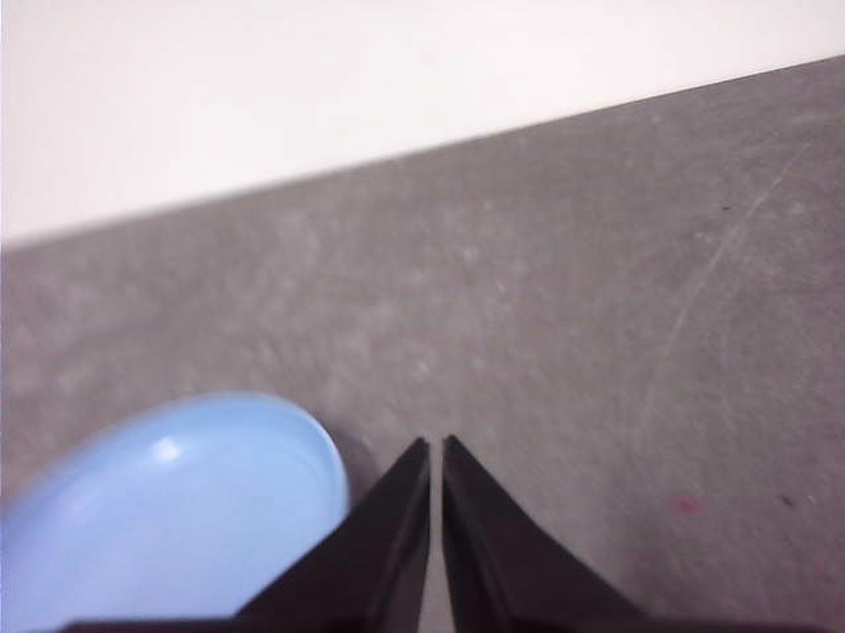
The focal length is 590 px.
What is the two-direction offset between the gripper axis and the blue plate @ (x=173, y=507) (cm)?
13.5 to the left, then 13.3 down

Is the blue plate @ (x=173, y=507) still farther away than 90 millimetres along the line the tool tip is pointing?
Yes.

